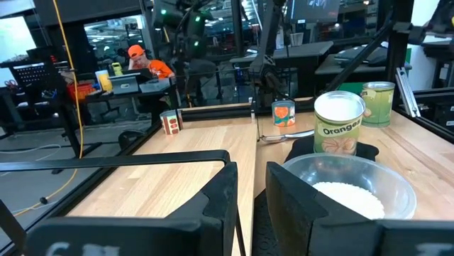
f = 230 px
- Are the gripper fingertips closer than 0.39 m to the silver-topped can at column 339, row 106?
- yes
